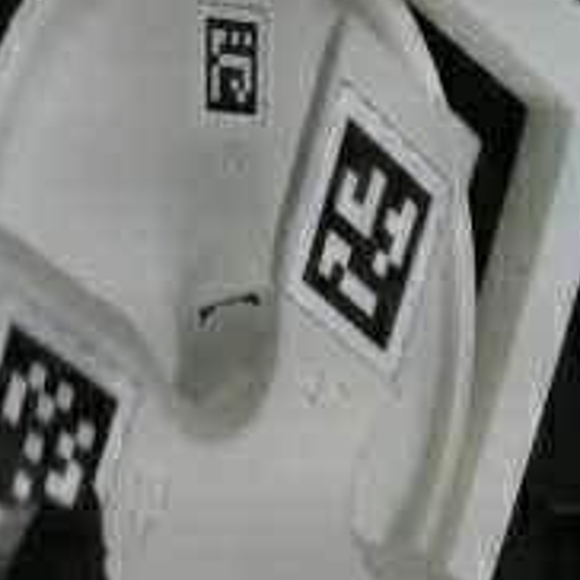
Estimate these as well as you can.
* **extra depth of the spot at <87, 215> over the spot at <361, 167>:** 9.3 cm.
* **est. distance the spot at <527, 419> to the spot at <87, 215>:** 18.0 cm.
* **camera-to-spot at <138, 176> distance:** 19.2 cm.
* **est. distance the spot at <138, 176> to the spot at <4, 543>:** 13.1 cm.
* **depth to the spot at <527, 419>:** 20.8 cm.
